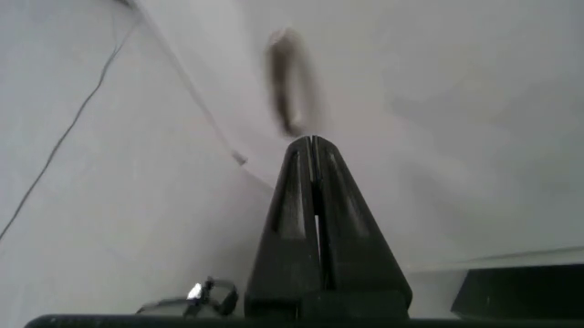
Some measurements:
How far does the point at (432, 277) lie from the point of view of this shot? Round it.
30 inches

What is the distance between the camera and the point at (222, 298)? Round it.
30 inches

